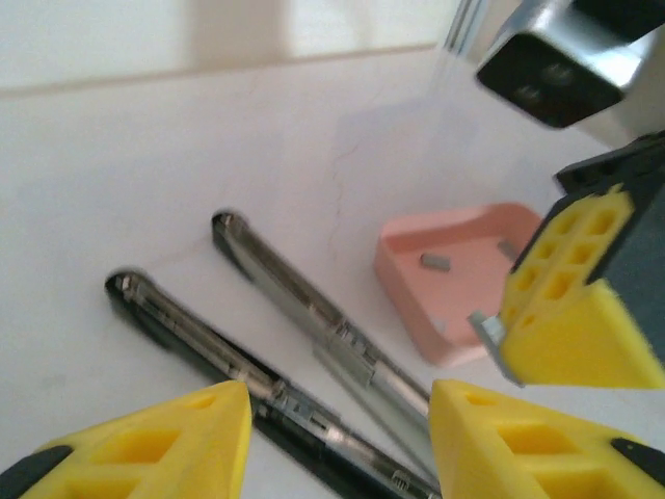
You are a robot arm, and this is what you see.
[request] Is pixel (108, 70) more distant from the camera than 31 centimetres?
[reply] Yes.
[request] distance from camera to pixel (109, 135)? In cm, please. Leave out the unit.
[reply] 43.1
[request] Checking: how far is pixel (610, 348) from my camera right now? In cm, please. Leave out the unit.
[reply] 11.1
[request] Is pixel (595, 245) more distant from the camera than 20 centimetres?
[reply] No.
